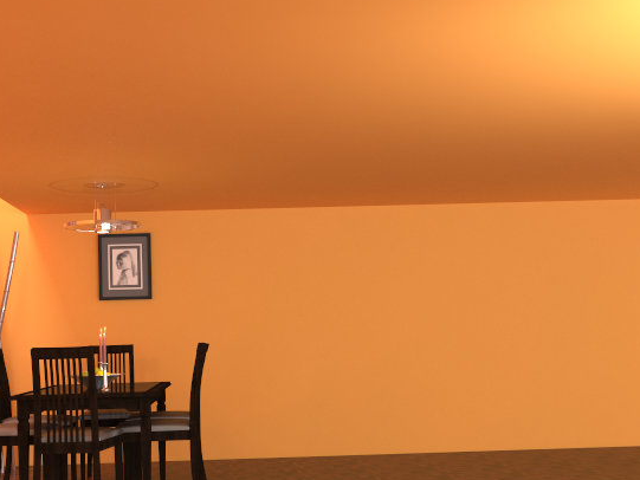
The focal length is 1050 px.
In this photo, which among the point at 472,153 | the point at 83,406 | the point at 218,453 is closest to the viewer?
the point at 83,406

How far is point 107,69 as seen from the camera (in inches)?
136

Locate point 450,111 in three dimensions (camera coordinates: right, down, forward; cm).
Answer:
(53, -52, 434)

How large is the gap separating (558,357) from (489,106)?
138 inches

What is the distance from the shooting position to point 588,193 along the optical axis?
7090mm

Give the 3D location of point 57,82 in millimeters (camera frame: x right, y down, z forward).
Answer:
(-906, -545, 3585)

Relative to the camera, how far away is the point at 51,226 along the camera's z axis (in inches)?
281

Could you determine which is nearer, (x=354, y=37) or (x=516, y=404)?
(x=354, y=37)

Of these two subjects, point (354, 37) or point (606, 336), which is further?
point (606, 336)

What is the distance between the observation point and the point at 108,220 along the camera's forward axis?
5.69m

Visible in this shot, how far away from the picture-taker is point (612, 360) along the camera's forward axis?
24.2ft

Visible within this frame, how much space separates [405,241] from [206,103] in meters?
3.53

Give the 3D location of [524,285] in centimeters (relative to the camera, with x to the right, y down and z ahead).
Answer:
(142, 32, 739)

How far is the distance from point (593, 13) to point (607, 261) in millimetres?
4608

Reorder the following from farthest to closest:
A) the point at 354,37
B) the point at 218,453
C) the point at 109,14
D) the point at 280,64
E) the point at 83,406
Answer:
the point at 218,453 > the point at 83,406 > the point at 280,64 > the point at 354,37 > the point at 109,14

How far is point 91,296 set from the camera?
712 cm

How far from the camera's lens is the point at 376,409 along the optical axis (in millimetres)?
7212

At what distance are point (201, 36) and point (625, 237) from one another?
199 inches

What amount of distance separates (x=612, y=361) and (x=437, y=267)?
1.37 m

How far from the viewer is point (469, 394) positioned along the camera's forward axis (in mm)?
7278

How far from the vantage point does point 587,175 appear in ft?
20.6

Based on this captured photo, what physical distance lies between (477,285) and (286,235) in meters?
1.37

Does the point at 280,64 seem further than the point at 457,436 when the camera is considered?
No
